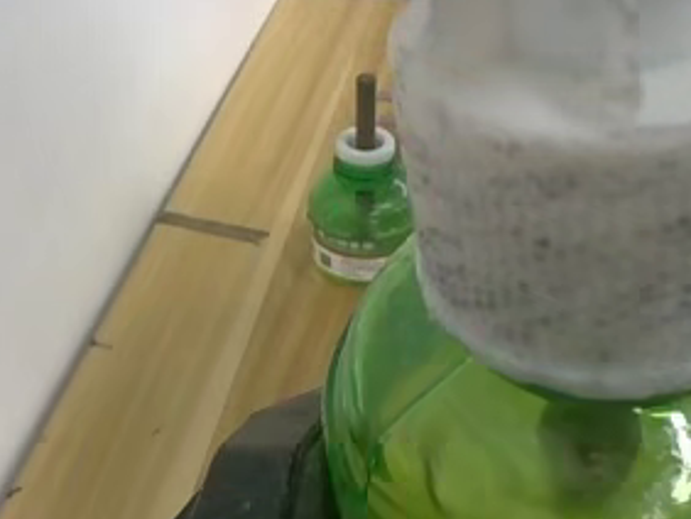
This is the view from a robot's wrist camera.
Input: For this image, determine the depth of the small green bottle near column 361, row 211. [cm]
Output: 36.2cm, roughly.
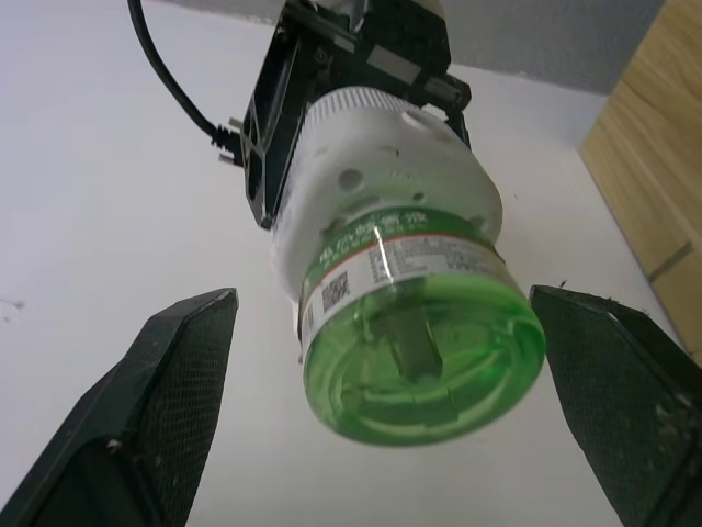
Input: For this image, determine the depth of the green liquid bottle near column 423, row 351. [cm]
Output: 8.6cm, roughly.
